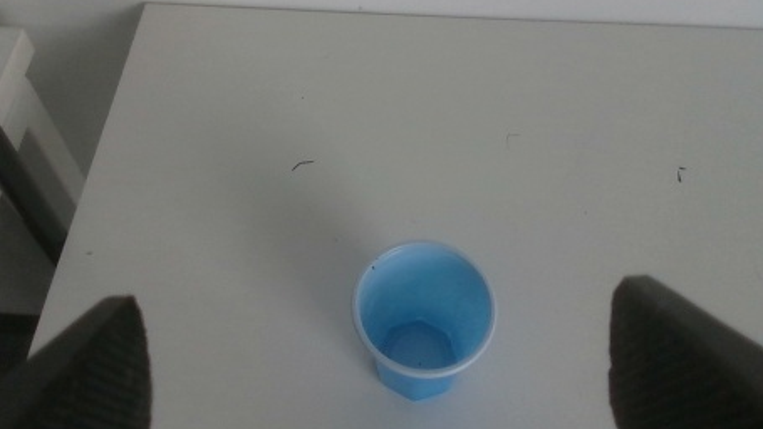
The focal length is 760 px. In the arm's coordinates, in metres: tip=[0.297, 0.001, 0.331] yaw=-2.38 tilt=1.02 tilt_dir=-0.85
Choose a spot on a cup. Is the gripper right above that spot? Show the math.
Cup: pixel (425, 319)
Where the gripper would land: below the picture
Offset right in the picture ≈ 0.048 m
Offset up in the picture ≈ 0.148 m
Picture right, in the arm's axes = (cos(yaw), sin(yaw)) = (cos(-2.38), sin(-2.38)) = (-0.724, -0.690)
Picture up, in the arm's axes = (-sin(yaw), cos(yaw)) = (0.690, -0.724)
Move = offset right × picture right + offset up × picture up = 0.048 × (-0.724, -0.690) + 0.148 × (0.690, -0.724) = (0.067, -0.140) m
New position = tip + move = (0.297, 0.001) + (0.067, -0.140) = (0.364, -0.139) m
Distance to move = √(0.067² + (-0.140)²) = 0.155 m
Lined up (within 0.02 m)? 0.155 ≥ 0.02, so no
